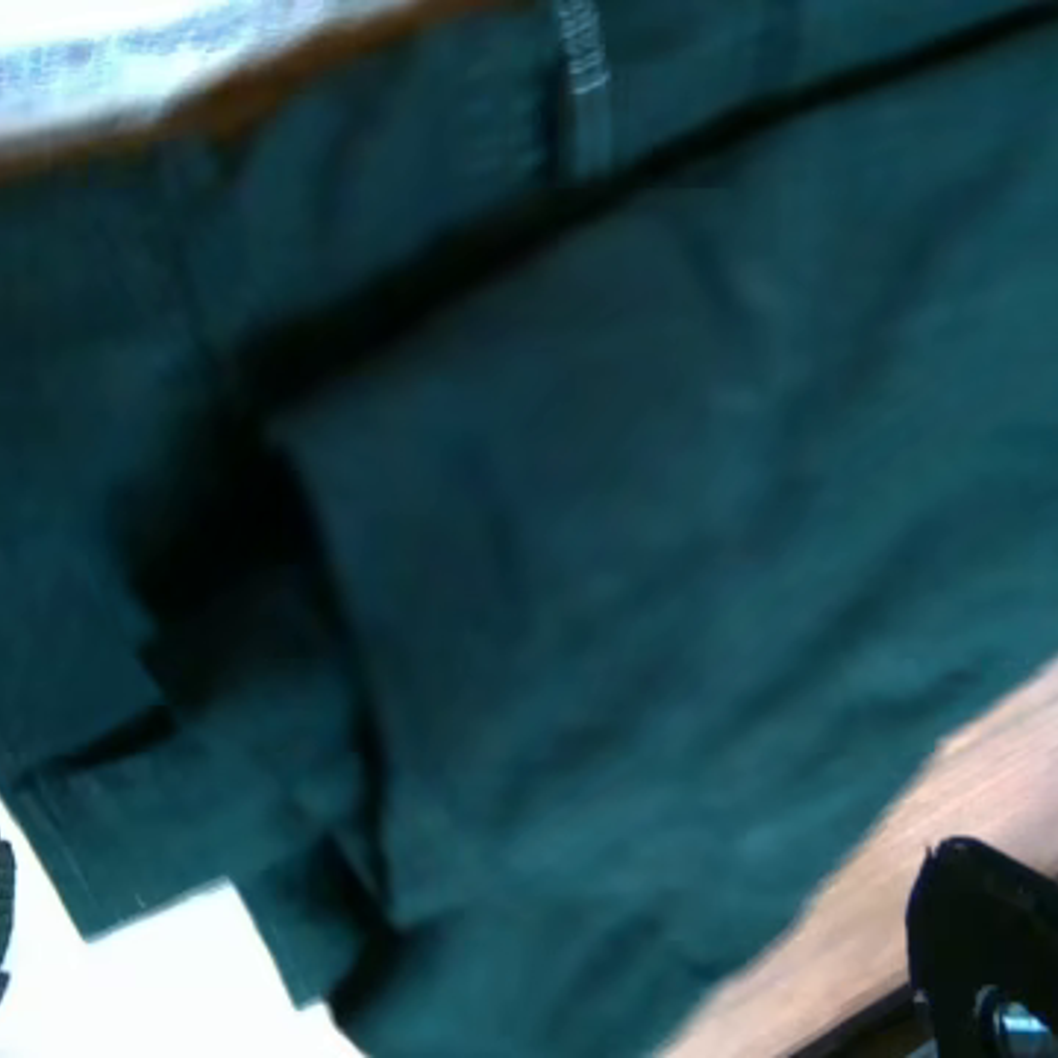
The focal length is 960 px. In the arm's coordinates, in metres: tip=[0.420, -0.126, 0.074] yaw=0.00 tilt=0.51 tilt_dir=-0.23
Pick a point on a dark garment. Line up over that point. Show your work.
Dark garment: pixel (260, 465)
Going straight down, the gripper lands at: (233, 513)
Gap right in the image ~ 0.005 m
Gap up in the image ~ 0.007 m
Image right, in the arm's axes = (cos(yaw), sin(yaw)) = (cos(0.00), sin(0.00)) = (1.000, 0.000)
Image up, in the arm's axes = (-sin(yaw), cos(yaw)) = (0.000, 1.000)
Move = gap right * image right + gap up * image up = 0.005 * (1.000, 0.000) + 0.007 * (0.000, 1.000) = (0.005, 0.007) m
Target = tip + move = (0.420, -0.126) + (0.005, 0.007) = (0.425, -0.119) m
Length of the move = sqrt(0.005**2 + 0.007**2) = 0.009 m
Lined up to begin with (within 0.02 m)? 0.009 < 0.02, so yes
